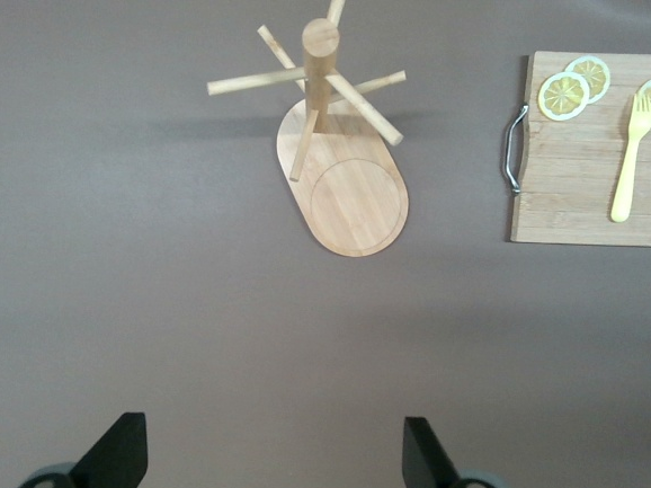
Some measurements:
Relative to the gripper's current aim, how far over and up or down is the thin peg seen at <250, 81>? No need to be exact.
The offset is 1 inch left and 8 inches up.
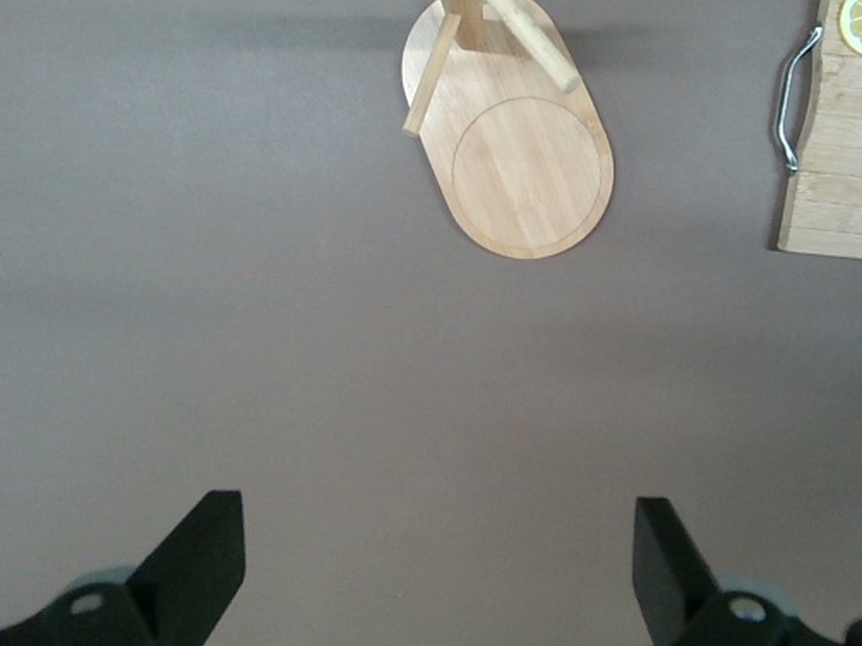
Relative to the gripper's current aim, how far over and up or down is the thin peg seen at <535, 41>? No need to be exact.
The offset is 1 inch right and 6 inches up.
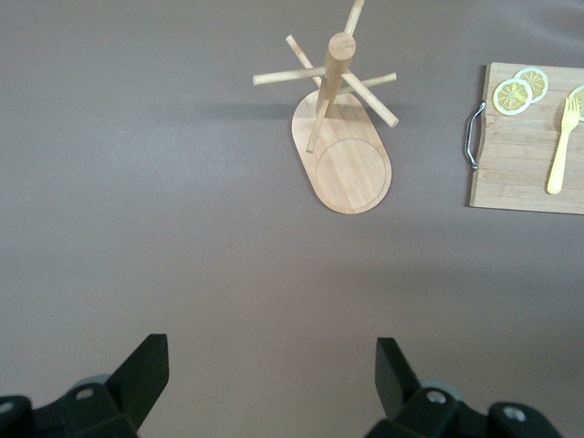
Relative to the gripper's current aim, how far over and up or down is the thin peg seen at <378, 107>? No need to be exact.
The offset is 4 inches right and 6 inches up.
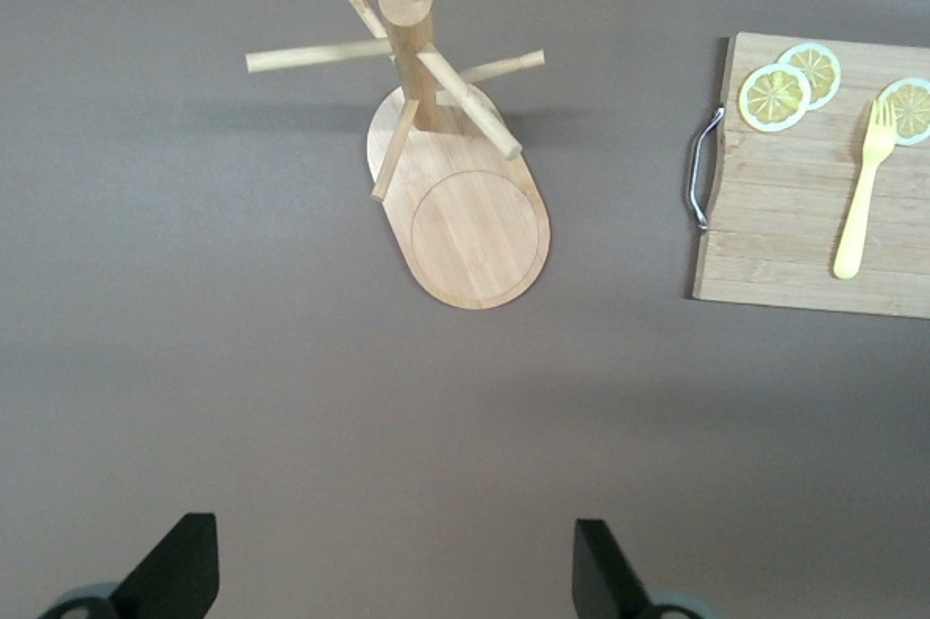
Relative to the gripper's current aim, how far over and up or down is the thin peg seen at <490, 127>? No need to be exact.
The offset is 1 inch right and 6 inches up.
